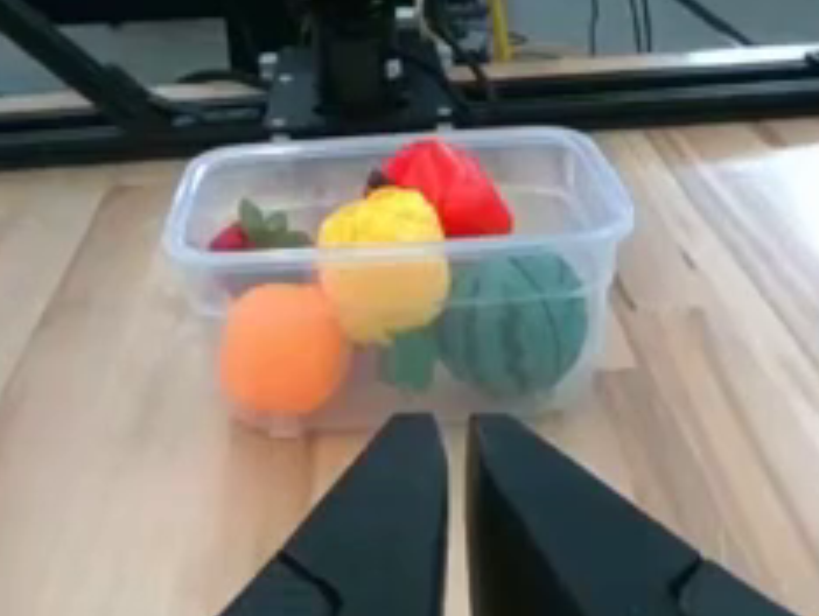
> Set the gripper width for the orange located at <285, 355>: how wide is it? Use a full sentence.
A gripper closing on the orange located at <285, 355> needs an opening of about 4.7 cm.
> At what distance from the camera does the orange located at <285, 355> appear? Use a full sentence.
Judging by eye, the orange located at <285, 355> is 42.0 cm from the camera.
